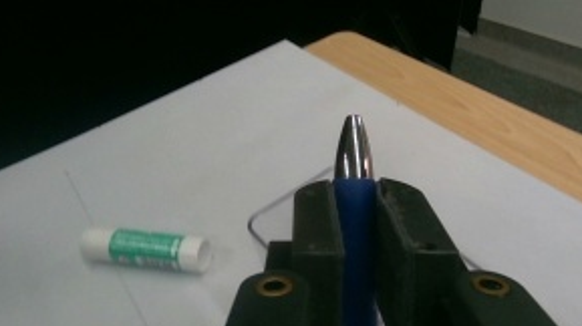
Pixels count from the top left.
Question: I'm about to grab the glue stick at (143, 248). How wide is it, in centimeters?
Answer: 2.5 cm

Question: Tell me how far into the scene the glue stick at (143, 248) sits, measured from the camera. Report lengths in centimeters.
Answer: 31.4 cm

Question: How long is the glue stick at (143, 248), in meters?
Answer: 0.098 m

